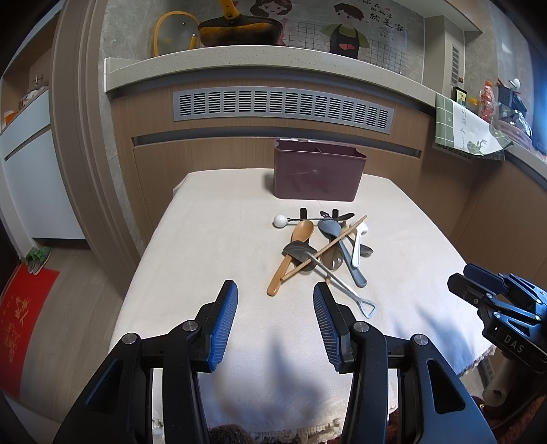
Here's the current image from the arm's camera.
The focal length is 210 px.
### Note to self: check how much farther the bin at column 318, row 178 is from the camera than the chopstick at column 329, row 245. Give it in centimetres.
about 10.2 cm

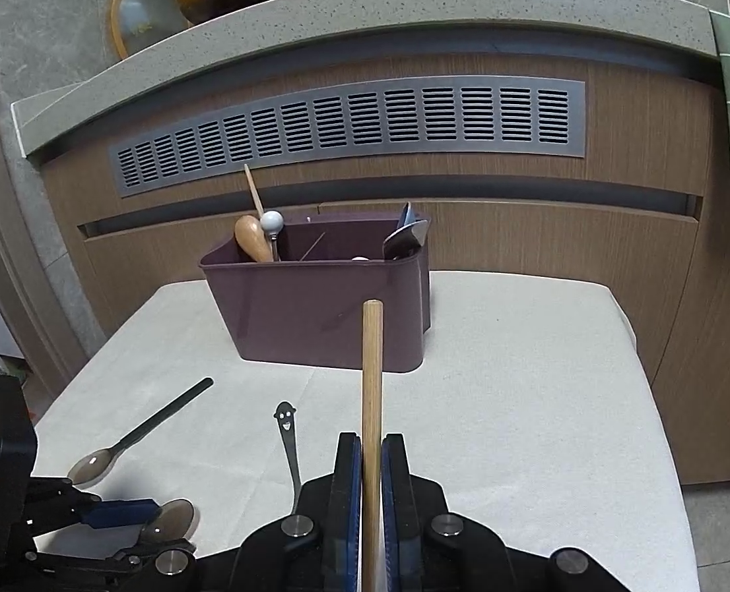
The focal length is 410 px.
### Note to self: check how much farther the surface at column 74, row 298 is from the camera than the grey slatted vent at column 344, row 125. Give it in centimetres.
about 20.9 cm

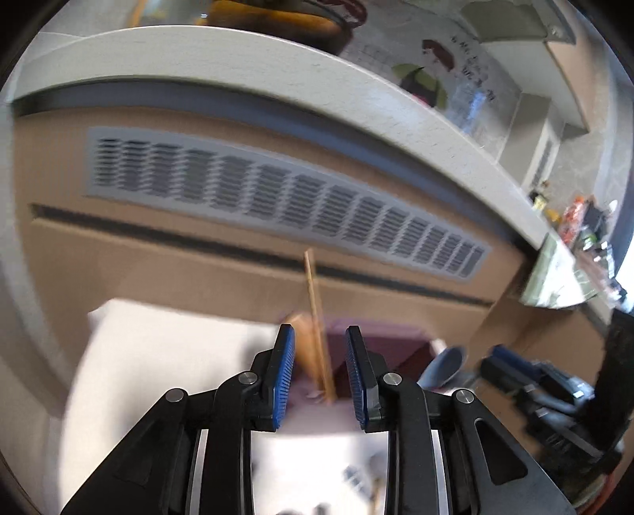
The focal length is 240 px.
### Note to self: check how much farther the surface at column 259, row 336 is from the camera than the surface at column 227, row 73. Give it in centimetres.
about 17.4 cm

